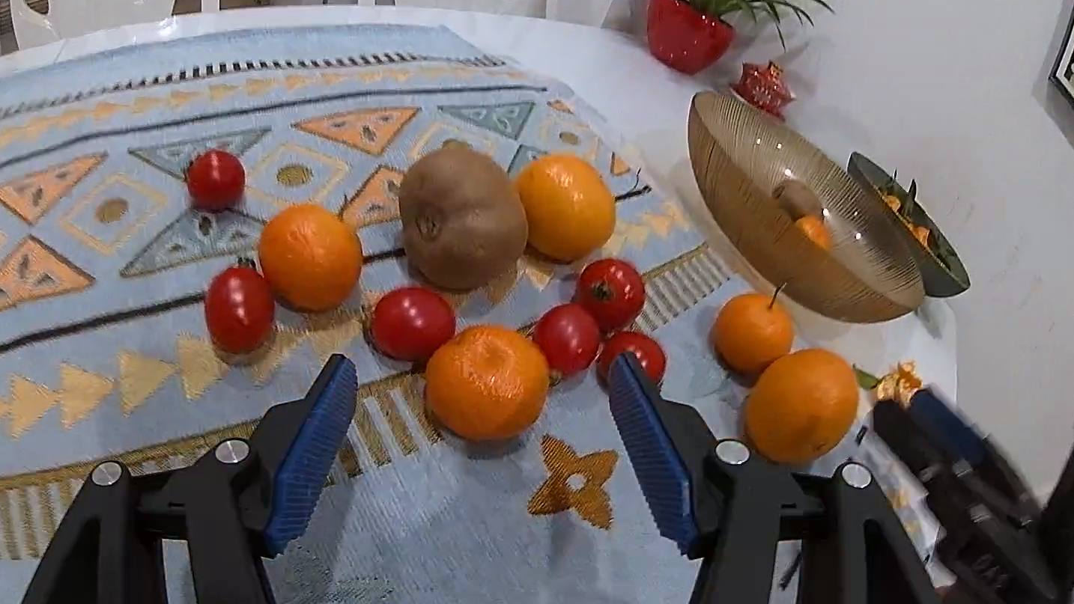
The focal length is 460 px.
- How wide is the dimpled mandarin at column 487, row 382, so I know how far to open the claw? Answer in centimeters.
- about 4.2 centimeters
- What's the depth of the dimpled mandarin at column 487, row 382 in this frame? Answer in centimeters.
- about 14.6 centimeters
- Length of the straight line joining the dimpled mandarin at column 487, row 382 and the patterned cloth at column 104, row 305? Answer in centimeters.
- about 15.8 centimeters
